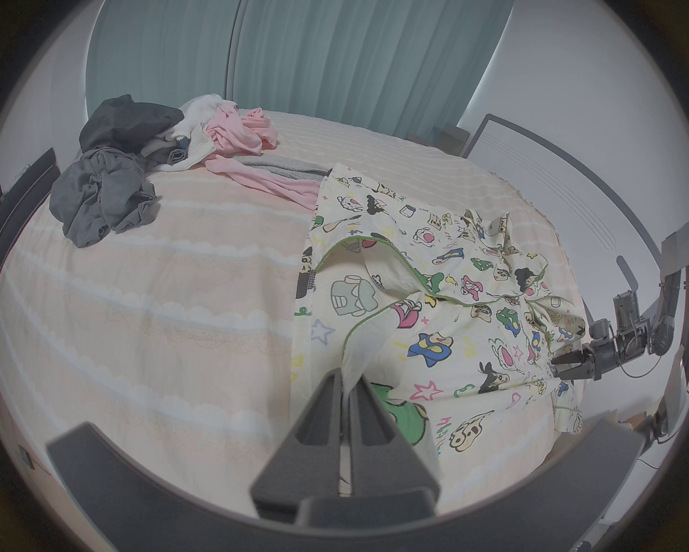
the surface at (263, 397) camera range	11.1 cm
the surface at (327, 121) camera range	82.2 cm
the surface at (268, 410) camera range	10.7 cm
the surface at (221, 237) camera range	18.8 cm
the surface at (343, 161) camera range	43.0 cm
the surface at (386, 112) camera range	106.8 cm
